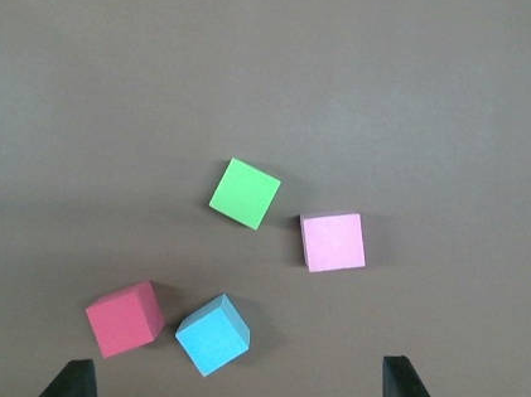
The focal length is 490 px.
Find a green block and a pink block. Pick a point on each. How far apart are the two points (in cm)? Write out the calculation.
Green block: pixel (242, 197), depth ≈ 53.5 cm
Pink block: pixel (125, 318), depth ≈ 54.1 cm
Offset across the image ≈ 18.8 cm
Depth offset = 54.1 − 53.5 = 0.6 cm
Total distance = √(offset across the image² + depth offset²) = √(18.8² + 0.6²) = 18.8 cm
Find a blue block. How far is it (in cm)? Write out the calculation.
Pixel: (215, 335)
Opposite edges: (187, 353), (240, 318)
Size in the image = √((240 − 187)² + (353 − 318)²) = 64 px
True size ≈ 7.2 cm
Distance from the camera = focal length × true size / size in the image = 490 × 7.2 / 64 = 55.1 cm
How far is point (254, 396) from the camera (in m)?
0.60
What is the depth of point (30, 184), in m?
0.59
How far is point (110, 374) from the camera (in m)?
0.60
